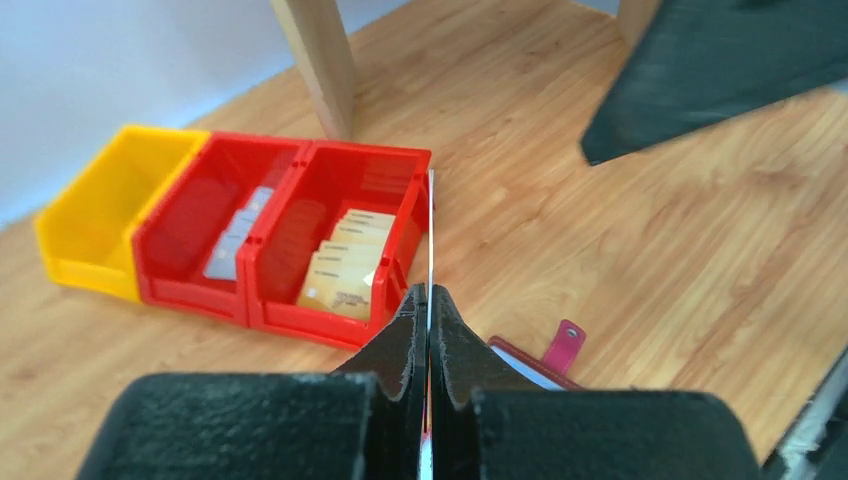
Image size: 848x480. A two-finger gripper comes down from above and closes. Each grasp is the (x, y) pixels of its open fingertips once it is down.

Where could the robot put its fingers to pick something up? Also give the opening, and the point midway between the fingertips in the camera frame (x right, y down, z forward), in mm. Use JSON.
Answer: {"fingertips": [[537, 345], [599, 342]], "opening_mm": 47, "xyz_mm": [106, 78, 335]}

